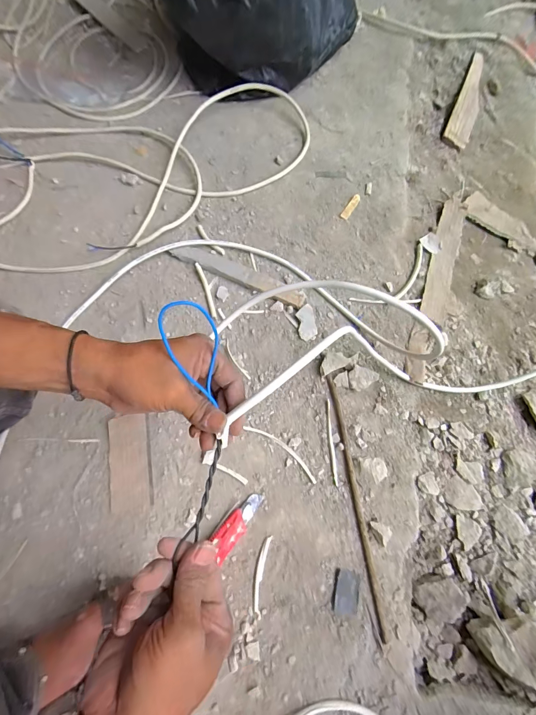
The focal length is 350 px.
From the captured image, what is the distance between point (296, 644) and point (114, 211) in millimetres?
766

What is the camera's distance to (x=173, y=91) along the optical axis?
0.77 meters

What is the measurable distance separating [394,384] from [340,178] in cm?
43.6

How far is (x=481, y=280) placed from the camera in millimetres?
638

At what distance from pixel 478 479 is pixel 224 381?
0.44 meters

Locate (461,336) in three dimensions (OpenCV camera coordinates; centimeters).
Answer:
(33.0, -3.5, 59.1)

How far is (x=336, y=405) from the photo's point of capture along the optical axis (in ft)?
1.79

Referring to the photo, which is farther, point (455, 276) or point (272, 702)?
point (455, 276)

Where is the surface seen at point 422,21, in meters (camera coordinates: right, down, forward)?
(0.393, -0.855, 0.882)

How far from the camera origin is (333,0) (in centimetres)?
70.7

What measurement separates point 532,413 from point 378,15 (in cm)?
100.3

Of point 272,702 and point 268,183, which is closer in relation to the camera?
point 272,702

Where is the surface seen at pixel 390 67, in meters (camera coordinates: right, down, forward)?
(0.287, -0.680, 0.812)

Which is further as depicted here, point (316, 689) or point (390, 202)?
point (390, 202)

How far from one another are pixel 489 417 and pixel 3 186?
0.97m

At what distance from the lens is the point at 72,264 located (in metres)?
0.62

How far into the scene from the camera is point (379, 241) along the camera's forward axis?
2.125 feet

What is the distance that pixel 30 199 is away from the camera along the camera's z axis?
2.183 ft

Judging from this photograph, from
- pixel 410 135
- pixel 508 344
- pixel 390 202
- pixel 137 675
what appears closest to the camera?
pixel 137 675

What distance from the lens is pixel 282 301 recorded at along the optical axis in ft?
1.97

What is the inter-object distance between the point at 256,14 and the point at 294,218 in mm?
350

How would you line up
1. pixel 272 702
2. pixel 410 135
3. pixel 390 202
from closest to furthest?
pixel 272 702 → pixel 390 202 → pixel 410 135

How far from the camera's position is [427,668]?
477 mm
